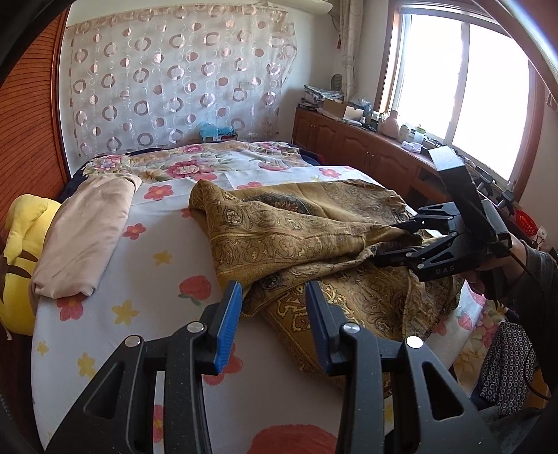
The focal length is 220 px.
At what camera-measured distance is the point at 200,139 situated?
176.5 centimetres

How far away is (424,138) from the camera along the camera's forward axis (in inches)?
47.02

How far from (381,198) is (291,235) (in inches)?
9.70

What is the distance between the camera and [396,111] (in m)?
1.252

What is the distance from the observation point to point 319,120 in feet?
5.610

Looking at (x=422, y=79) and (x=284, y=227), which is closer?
(x=284, y=227)

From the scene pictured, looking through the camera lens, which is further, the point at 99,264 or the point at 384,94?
the point at 384,94

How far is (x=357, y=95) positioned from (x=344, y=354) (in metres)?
2.204

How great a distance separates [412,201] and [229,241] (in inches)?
53.15

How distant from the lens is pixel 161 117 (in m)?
1.481

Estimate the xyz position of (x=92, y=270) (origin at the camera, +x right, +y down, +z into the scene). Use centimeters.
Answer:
(-19.7, 3.9, 17.1)

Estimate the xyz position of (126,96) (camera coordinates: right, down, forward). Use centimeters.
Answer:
(-123.0, -115.9, 120.5)

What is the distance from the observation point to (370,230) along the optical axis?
25.3 cm

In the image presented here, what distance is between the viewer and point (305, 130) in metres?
1.927

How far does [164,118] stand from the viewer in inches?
59.04

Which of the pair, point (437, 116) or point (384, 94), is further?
point (384, 94)

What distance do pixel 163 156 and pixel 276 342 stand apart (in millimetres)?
1235

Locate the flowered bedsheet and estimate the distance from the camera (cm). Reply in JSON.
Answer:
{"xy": [139, 279], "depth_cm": 19.1}
